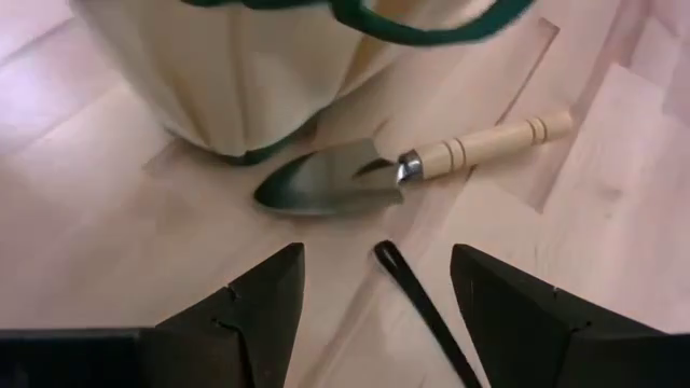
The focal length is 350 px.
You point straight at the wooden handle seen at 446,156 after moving 4.1 centimetres right and 1.3 centimetres up.
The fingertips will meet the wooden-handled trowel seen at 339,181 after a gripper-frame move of 1.5 centimetres left, 0.4 centimetres up and 6.7 centimetres forward.
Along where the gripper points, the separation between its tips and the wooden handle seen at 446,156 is 8.0 centimetres.
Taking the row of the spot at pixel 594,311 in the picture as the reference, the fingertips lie above it.
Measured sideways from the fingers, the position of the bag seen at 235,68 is 4.6 centimetres left.
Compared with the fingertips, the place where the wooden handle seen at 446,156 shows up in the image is higher.
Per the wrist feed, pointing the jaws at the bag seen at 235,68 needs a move up.
